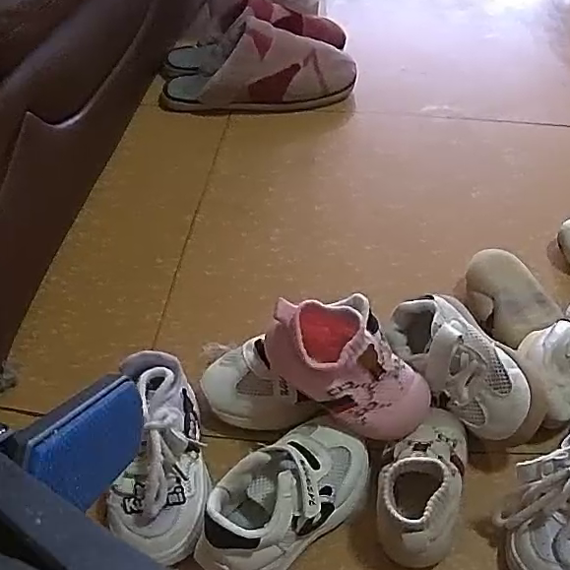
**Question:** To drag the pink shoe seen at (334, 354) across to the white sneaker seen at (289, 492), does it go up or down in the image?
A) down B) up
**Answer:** A)

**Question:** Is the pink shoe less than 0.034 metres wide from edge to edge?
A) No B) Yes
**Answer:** A)

